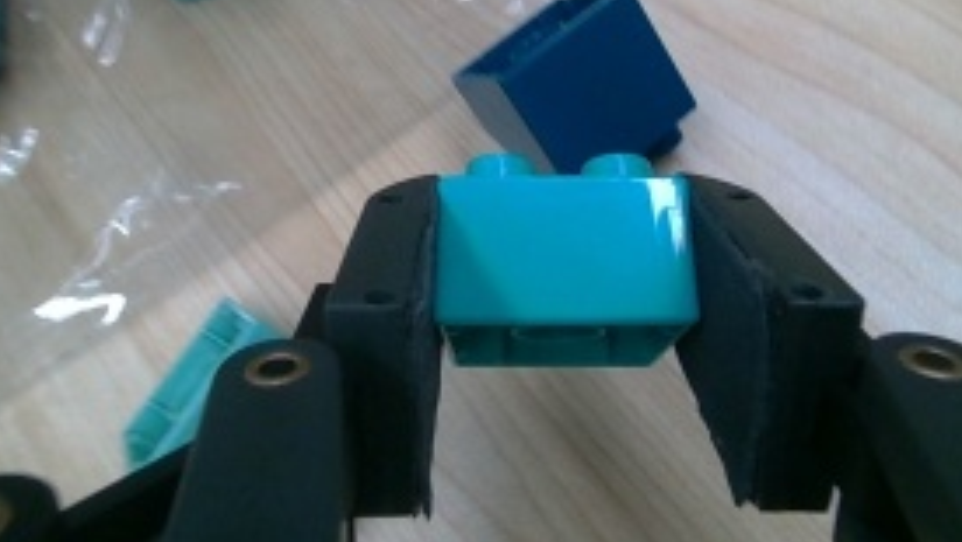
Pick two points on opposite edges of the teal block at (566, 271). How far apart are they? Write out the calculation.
Physical size ~ 2.4 cm
Opposite edges: (566, 176), (566, 365)
Size in the image = 365 - 176 = 189 px
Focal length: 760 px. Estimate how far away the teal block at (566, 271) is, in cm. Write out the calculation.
Depth = focal length * physical size / size in the image = 760 * 2.4 / 189 = 9.7 cm
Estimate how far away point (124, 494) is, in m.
0.063
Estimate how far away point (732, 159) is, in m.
0.157
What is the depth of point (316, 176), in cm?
16.7
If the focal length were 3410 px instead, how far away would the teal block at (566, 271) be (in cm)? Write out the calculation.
Depth = focal length * physical size / size in the image = 3410 * 2.4 / 189 = 43.3 cm
